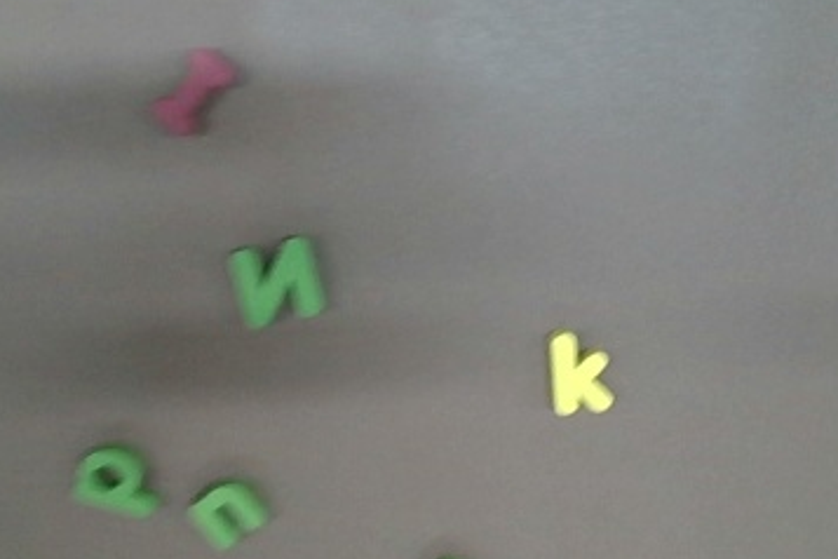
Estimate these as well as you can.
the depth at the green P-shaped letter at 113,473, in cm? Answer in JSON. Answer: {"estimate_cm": 37.3}
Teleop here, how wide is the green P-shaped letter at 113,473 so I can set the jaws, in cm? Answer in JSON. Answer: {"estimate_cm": 2.8}
